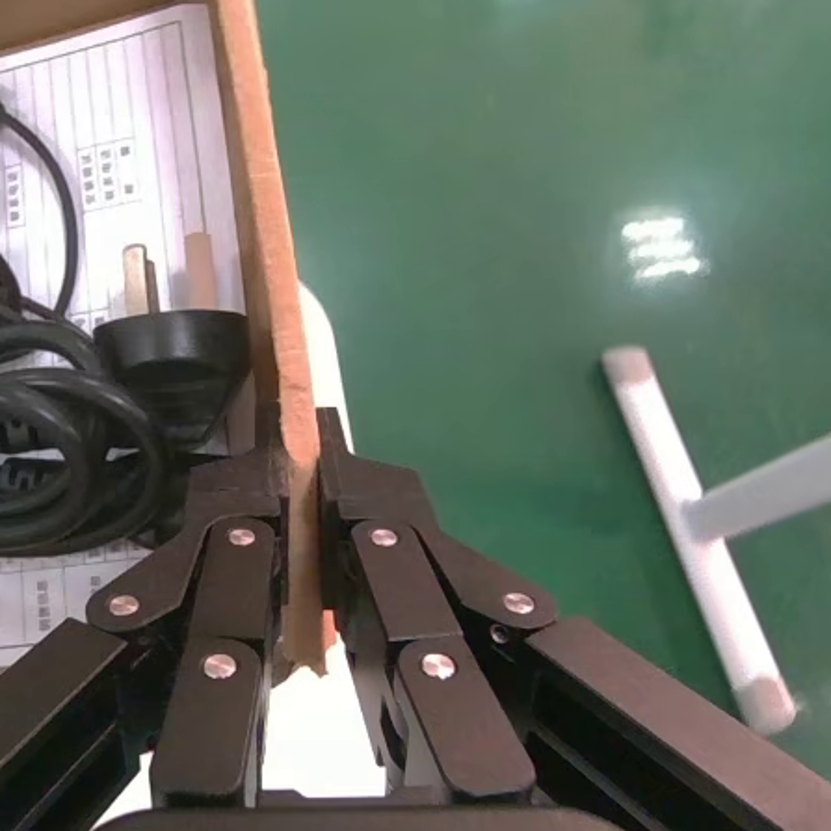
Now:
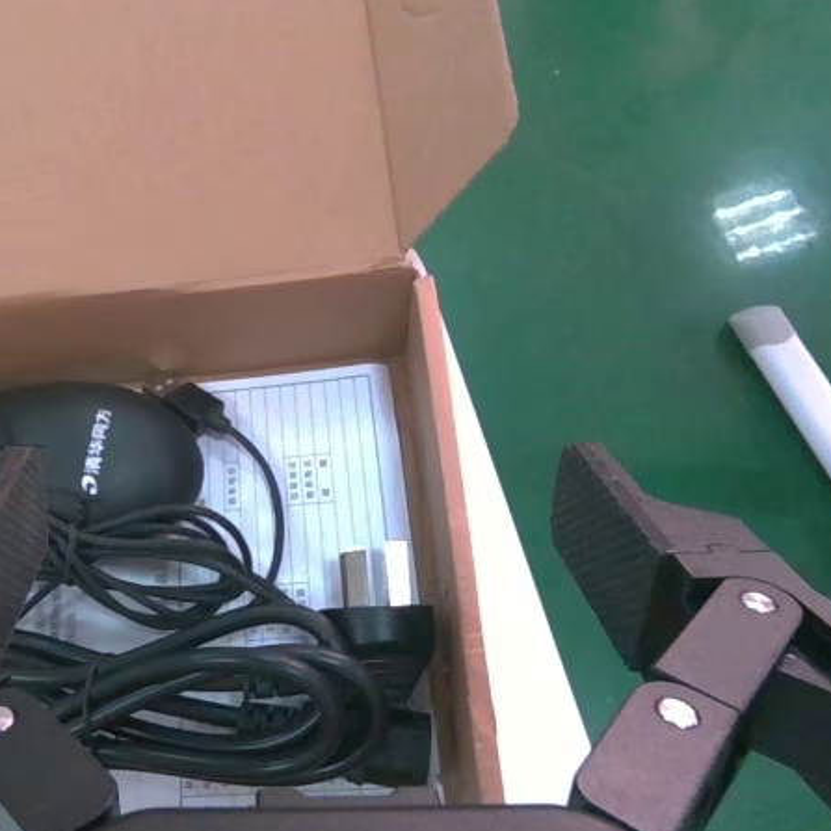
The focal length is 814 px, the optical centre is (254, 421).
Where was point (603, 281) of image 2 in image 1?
[501, 304]
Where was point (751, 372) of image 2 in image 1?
[612, 409]
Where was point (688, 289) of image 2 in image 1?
[573, 322]
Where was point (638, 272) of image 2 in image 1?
[533, 300]
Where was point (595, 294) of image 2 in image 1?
[493, 315]
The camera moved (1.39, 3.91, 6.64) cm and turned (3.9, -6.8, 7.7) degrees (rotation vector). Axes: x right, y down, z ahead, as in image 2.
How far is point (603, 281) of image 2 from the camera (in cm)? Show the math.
Same point in image 1: (501, 304)
Lens distortion: small
Without the rotation = (501, 304) rotated by (-3.9, 6.8, -7.7) degrees = (593, 316)
Parallax in y = 316 − 281 = 35 px
Pixels from centre = 316 − 421 = -105 px
Depth = (focal length × move down − pixels from centre × move ahead) ÷ parallax = (814 × 3.91 − (-105) × 6.64) ÷ 35 = (3182.74 − (-697.2)) ÷ 35 = 3879.94 ÷ 35 = 110.9 cm
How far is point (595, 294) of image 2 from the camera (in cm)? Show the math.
Same point in image 1: (493, 315)
Lens distortion: small
Without the rotation = (493, 315) rotated by (-3.9, 6.8, -7.7) degrees = (586, 329)
Parallax in y = 329 − 294 = 35 px
Pixels from centre = 329 − 421 = -92 px
Depth = (focal length × move down − pixels from centre × move ahead) ÷ parallax = (814 × 3.91 − (-92) × 6.64) ÷ 35 = (3182.74 − (-610.88)) ÷ 35 = 3793.62 ÷ 35 = 108.4 cm
